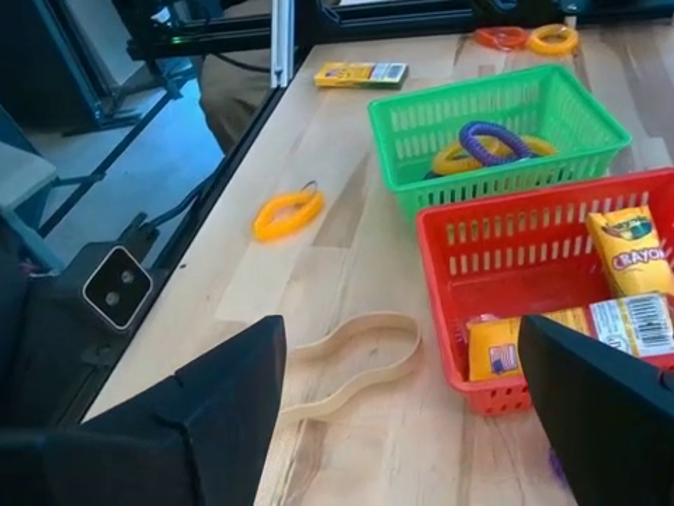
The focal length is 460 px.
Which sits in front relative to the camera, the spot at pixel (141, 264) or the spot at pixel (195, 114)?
The spot at pixel (141, 264).
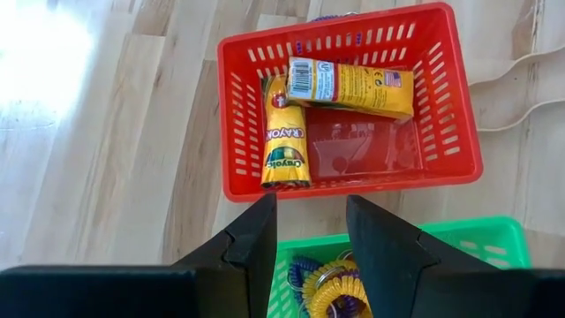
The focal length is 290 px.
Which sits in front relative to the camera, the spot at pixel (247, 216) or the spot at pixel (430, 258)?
The spot at pixel (430, 258).
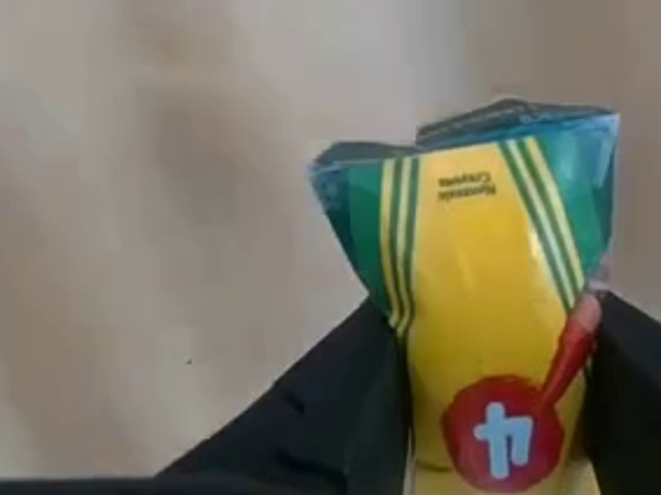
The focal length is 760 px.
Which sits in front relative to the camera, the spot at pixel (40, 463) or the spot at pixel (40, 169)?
The spot at pixel (40, 169).
